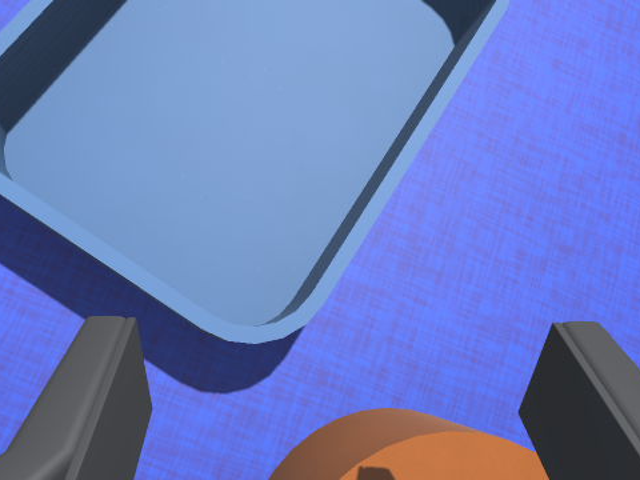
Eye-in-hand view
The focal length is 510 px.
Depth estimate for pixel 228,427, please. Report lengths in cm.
17.4 cm

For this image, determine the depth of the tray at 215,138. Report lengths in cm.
18.8 cm

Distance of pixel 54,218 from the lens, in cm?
14.1 cm

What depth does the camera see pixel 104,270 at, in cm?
17.3 cm

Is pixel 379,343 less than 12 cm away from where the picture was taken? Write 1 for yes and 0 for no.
0

